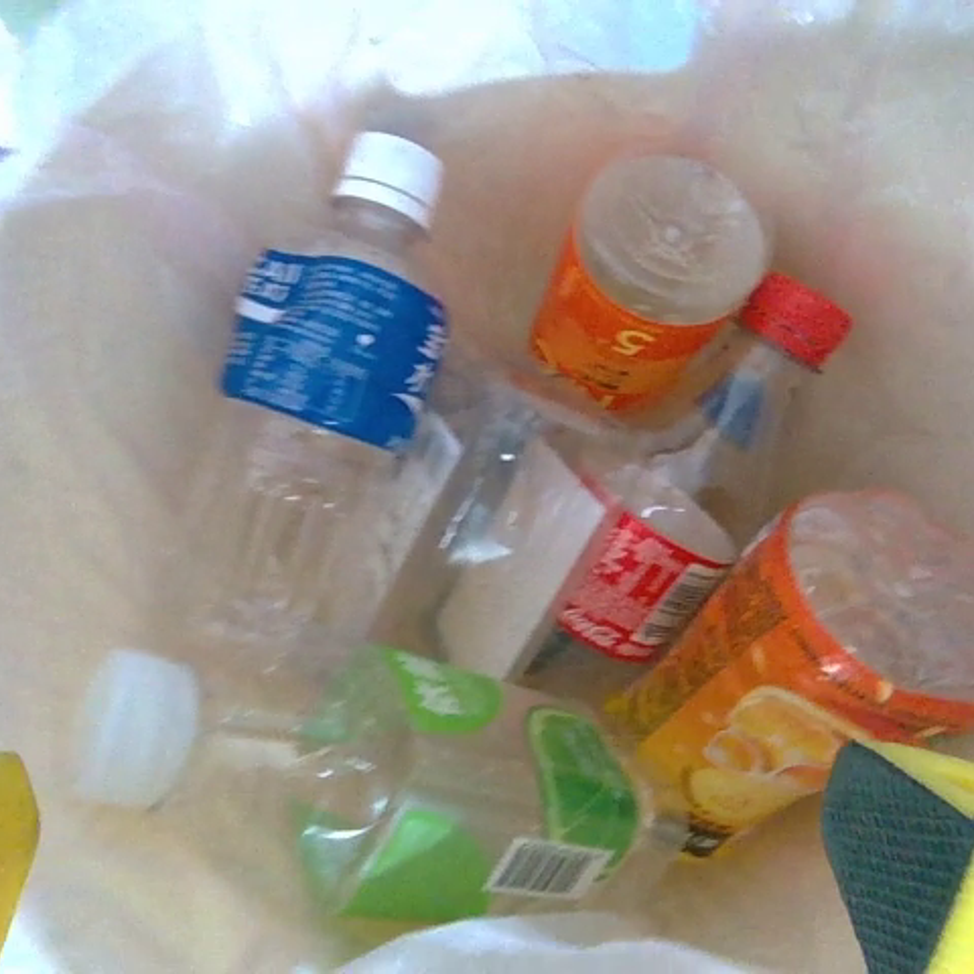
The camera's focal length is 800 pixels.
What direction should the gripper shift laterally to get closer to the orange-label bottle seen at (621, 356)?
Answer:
right
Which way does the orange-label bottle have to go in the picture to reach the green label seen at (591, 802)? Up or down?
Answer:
down
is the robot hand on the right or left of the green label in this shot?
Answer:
left
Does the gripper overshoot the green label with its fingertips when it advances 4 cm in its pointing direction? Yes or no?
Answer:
no
